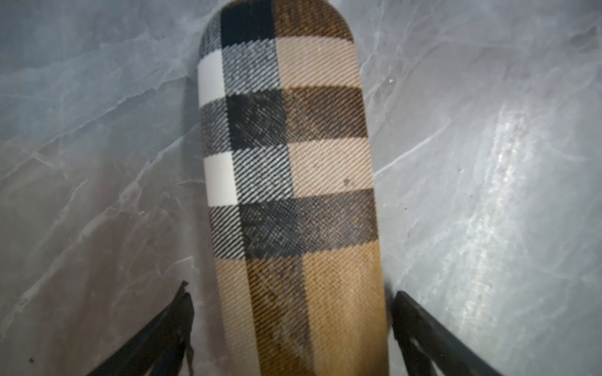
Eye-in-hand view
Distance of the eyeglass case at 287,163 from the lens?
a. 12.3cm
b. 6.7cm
b
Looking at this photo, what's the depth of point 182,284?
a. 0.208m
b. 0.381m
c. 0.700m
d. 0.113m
d
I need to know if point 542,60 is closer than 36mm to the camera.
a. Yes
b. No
b
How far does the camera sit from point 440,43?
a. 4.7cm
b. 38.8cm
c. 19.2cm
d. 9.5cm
d
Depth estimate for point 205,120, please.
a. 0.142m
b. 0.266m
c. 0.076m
c
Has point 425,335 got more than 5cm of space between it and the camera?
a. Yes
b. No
a
